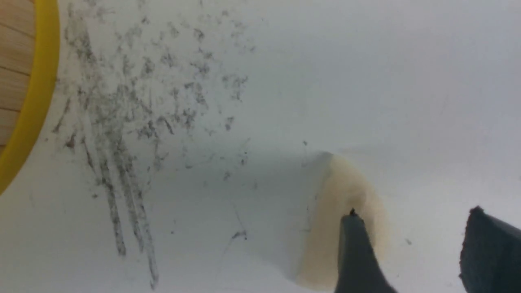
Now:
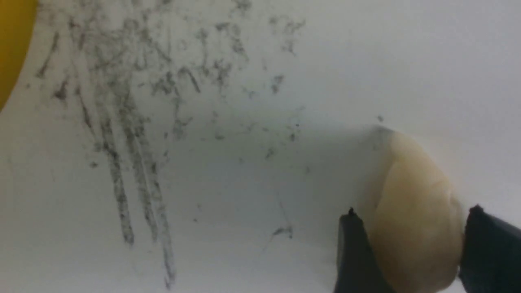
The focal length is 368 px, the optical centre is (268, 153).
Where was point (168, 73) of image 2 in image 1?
[150, 122]
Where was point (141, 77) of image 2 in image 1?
[130, 126]
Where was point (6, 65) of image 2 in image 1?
[30, 124]
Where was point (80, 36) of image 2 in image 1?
[85, 99]
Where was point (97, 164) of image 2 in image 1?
[97, 195]
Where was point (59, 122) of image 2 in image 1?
[69, 164]
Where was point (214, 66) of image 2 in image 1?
[183, 114]
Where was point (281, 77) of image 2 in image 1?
[232, 118]
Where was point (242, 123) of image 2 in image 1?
[205, 155]
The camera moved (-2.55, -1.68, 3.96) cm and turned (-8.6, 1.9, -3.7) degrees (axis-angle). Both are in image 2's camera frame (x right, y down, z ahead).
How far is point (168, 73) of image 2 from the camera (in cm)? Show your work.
Match in image 1: (150, 122)
Lens distortion: small
With the camera's turn undone = (150, 122) rotated by (8.6, -1.9, 3.7) degrees = (137, 56)
Disparity in x = 137 - 168 = -31 px
Pixels from centre = 137 - 268 = -131 px
Depth = (focal length * move right - pixels from centre * move ahead) / disparity = (368 * (-2.55) - (-131) * 3.96) / (-31) = (-938.4 - (-518.76)) / (-31) = -419.64 / (-31) = 13.5 cm
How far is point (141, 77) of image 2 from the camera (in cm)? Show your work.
Match in image 1: (130, 126)
Lens distortion: small
With the camera's turn undone = (130, 126) rotated by (8.6, -1.9, 3.7) degrees = (116, 59)
Disparity in x = 116 - 141 = -25 px
Pixels from centre = 116 - 268 = -152 px
Depth = (focal length * move right - pixels from centre * move ahead) / disparity = (368 * (-2.55) - (-152) * 3.96) / (-25) = (-938.4 - (-601.92)) / (-25) = -336.48 / (-25) = 13.5 cm
